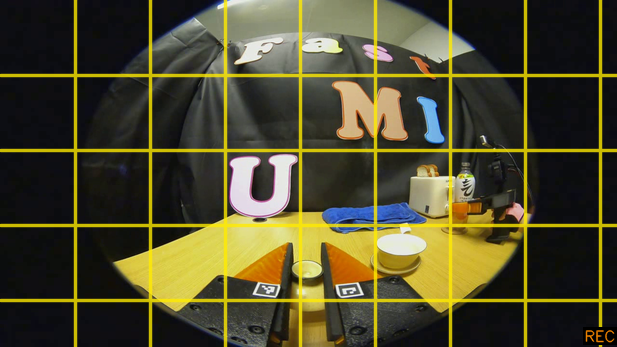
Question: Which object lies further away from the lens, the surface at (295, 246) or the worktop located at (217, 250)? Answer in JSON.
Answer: {"estimate": "surface at (295, 246)"}

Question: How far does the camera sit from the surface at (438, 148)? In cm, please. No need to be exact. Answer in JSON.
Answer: {"estimate_cm": 58}

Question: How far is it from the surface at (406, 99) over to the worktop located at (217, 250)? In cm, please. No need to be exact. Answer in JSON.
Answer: {"estimate_cm": 99}

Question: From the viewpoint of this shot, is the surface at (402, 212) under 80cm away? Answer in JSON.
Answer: {"estimate": true}

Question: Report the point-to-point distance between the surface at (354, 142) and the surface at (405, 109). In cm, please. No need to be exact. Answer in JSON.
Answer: {"estimate_cm": 36}

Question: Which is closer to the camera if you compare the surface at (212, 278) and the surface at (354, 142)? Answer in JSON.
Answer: {"estimate": "surface at (212, 278)"}

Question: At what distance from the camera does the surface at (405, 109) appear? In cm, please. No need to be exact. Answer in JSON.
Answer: {"estimate_cm": 58}

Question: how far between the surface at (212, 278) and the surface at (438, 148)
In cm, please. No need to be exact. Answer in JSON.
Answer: {"estimate_cm": 100}

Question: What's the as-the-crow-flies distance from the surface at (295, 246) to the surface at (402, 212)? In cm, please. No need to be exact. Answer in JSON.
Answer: {"estimate_cm": 39}

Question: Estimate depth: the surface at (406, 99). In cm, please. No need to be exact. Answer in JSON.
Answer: {"estimate_cm": 58}

